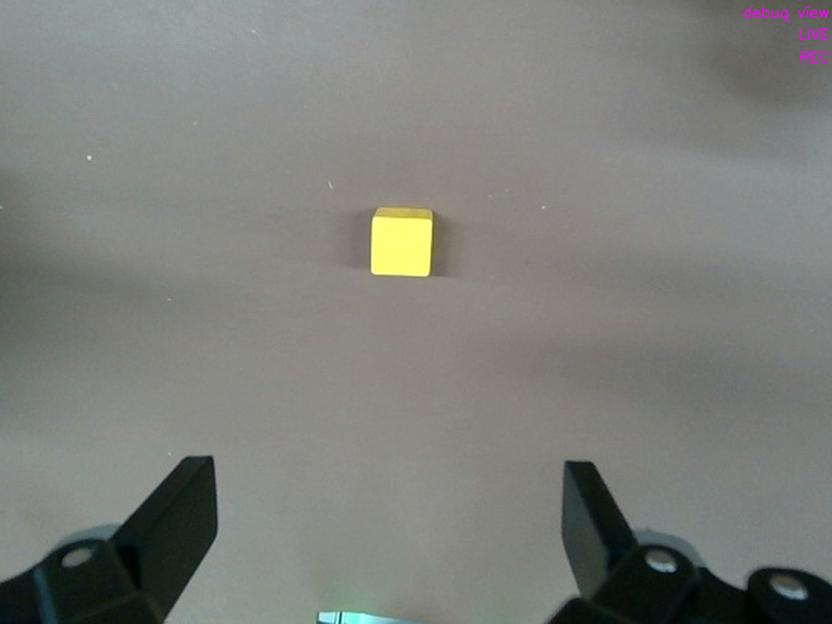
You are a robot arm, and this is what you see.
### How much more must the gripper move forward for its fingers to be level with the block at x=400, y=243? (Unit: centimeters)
33.4 centimetres

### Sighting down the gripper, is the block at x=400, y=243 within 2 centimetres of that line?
nope

